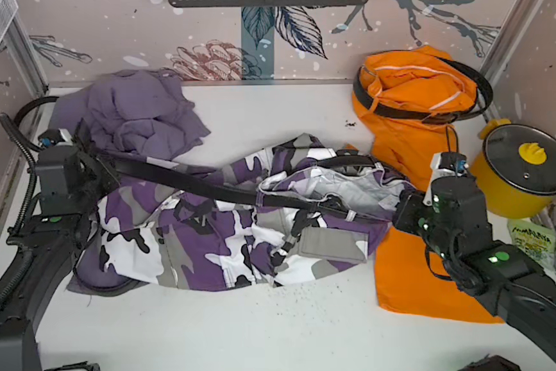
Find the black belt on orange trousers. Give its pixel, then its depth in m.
(463, 113), 1.101 m
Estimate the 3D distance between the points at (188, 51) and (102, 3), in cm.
24.0
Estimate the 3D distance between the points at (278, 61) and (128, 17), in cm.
39.6
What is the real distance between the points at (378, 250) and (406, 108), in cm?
34.4
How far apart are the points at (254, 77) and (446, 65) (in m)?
0.487
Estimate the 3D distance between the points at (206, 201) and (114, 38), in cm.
50.4
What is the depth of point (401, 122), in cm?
111.1
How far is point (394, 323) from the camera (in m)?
0.853
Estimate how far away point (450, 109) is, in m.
1.112
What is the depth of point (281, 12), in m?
1.131
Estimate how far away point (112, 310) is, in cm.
85.8
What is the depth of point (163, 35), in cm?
117.1
